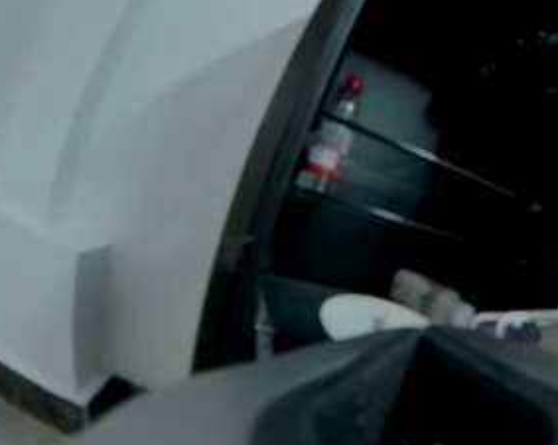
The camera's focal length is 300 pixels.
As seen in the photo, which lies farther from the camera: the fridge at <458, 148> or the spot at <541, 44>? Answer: fridge at <458, 148>
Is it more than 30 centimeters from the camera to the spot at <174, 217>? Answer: Yes
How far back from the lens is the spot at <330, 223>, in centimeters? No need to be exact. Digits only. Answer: 54
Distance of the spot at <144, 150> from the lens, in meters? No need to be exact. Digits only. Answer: 0.61
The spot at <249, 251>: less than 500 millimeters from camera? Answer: Yes
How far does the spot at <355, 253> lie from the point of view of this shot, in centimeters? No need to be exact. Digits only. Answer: 54
